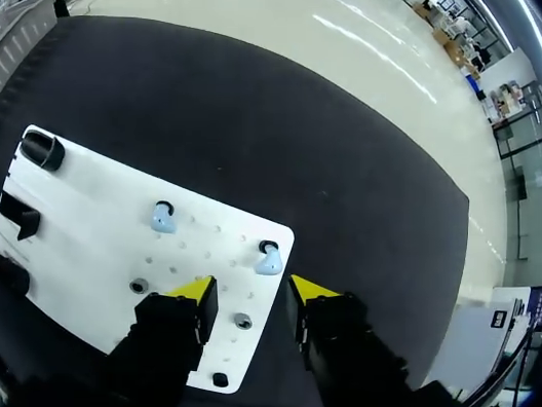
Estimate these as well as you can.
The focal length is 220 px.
(1) Tell me which of point (155, 61) and point (377, 80) is more distant from the lens.
Solution: Point (377, 80).
(2) closest to cam between point (432, 244) and point (173, 258)?
Solution: Point (173, 258).
(3) Is point (85, 188) less than 6 cm from the camera?
Solution: No.
(4) Q: distance between point (95, 144) and point (173, 258)?
Solution: Around 12.1 cm.
